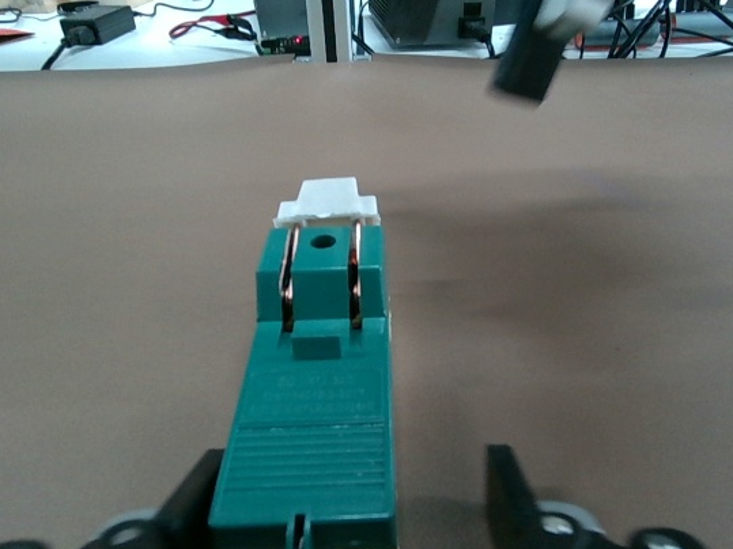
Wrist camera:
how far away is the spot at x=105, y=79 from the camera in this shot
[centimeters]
52.1 cm
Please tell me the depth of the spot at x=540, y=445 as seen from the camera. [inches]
6.5 in
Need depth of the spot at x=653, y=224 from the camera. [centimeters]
27.1 cm
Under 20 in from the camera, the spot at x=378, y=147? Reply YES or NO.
YES
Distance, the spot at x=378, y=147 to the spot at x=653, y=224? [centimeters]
18.3 cm
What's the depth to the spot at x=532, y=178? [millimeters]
319 mm
